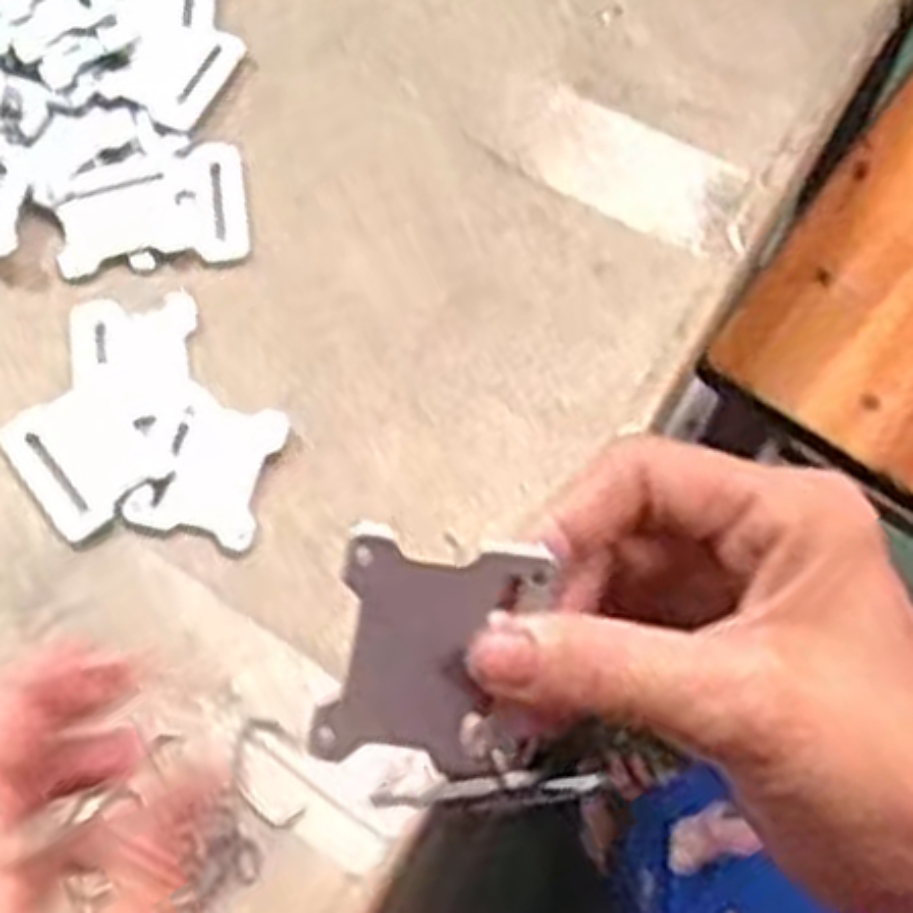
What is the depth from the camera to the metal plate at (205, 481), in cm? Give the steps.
Edges: (205, 388), (155, 534)
Actual size parallel to the image plane ≈ 5.3 cm
Apparent size = √((205 - 155)² + (534 - 388)²) = 154 px
Focal length ≈ 1520 px
Depth = focal length · actual size / apparent size = 1520 · 5.3 / 154 = 52.3 cm
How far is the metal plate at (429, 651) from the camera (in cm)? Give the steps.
Edges: (492, 550), (455, 780)
Actual size parallel to the image plane ≈ 4.8 cm
Apparent size = √((492 - 455)² + (780 - 550)²) = 233 px
Depth = focal length · actual size / apparent size = 1520 · 4.8 / 233 = 31.3 cm
